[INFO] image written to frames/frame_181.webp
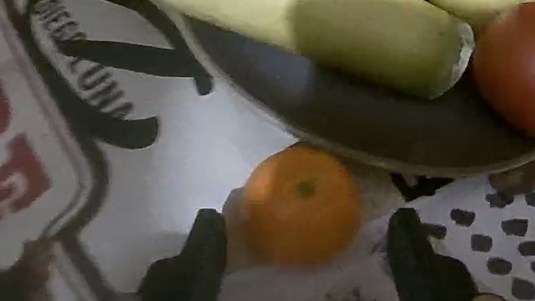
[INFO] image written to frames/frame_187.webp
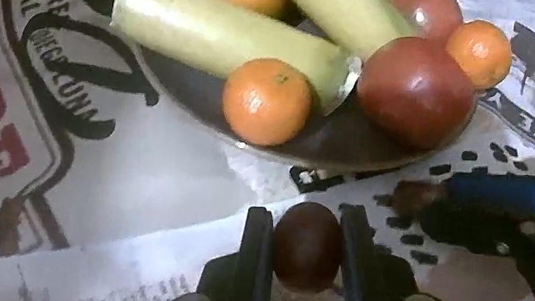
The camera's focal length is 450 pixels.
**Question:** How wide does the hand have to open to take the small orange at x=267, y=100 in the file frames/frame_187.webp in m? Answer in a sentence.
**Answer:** The physical width of the small orange at x=267, y=100 in the file frames/frame_187.webp comes out to 0.035 meters.

